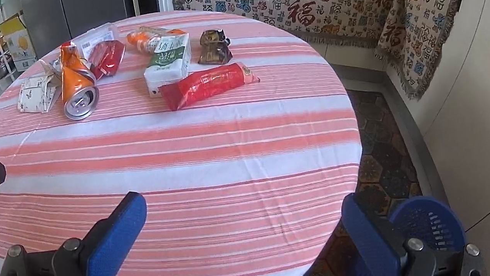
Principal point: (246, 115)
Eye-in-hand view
**Question:** pos of the red wrapper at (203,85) relative to cam, x right, y down, z forward, in cm
**Answer:** (-4.3, -4.0, 25.0)

